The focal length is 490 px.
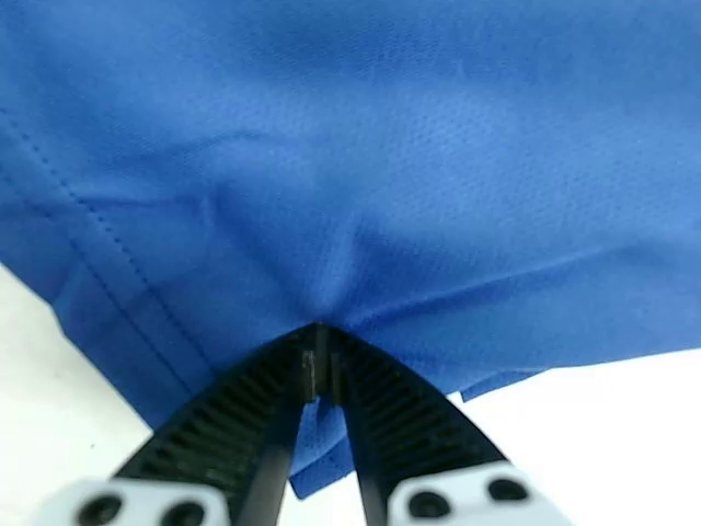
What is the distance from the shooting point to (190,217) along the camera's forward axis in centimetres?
11.9

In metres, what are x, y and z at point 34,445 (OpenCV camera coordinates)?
(-0.081, 0.047, 0.128)

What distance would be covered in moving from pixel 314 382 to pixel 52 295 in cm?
6.4

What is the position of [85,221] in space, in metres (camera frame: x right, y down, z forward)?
(-0.061, -0.010, 0.115)

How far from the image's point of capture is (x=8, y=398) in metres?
0.12

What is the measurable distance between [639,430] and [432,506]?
0.09 m

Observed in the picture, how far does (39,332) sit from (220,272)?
0.136 feet

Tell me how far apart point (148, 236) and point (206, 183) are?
0.02 metres

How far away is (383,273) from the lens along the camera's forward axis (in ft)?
0.41

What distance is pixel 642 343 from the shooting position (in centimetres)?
13.3

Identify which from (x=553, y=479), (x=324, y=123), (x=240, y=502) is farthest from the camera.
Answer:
(x=553, y=479)

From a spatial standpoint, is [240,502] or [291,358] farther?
[291,358]

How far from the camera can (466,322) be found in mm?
131

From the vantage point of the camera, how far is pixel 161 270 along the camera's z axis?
12.0 centimetres

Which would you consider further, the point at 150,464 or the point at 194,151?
the point at 194,151

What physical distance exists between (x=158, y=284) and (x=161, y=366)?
0.02 metres

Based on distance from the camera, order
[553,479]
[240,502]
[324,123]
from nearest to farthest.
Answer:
[240,502], [324,123], [553,479]

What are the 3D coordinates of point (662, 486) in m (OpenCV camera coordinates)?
(0.092, 0.066, 0.146)

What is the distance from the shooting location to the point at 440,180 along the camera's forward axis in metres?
0.12

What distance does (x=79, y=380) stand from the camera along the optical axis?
0.12 m

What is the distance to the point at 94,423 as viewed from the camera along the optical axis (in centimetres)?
12.5

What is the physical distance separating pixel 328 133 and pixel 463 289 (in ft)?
0.17

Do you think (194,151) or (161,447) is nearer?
(161,447)
